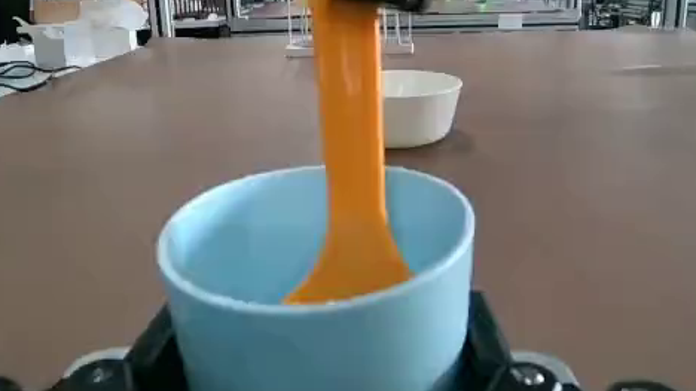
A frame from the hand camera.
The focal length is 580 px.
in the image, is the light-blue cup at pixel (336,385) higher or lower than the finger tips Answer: lower
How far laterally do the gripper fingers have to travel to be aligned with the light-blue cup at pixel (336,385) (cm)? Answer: right by 0.4
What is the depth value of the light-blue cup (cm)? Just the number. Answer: 10.3
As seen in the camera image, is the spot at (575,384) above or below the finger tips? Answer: below
